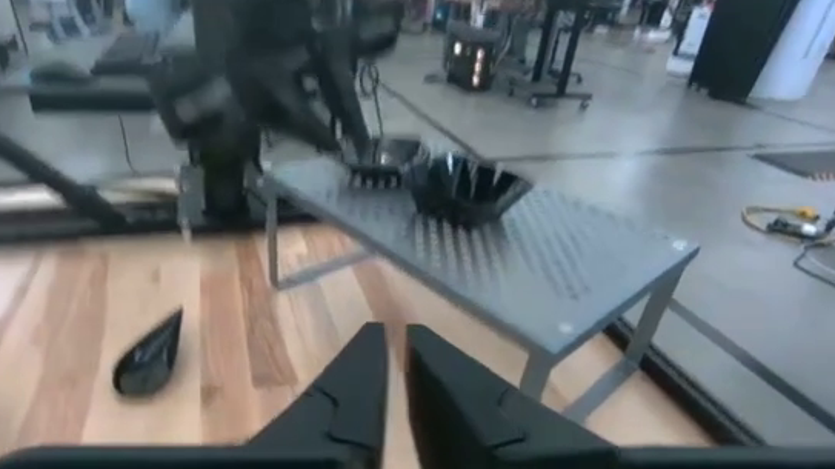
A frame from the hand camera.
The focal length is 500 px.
fingertip plane to the ruffled dish near (468,186): 0.318 m
the ruffled dish near (468,186) offset from gripper (L/R): Right 0.090 m
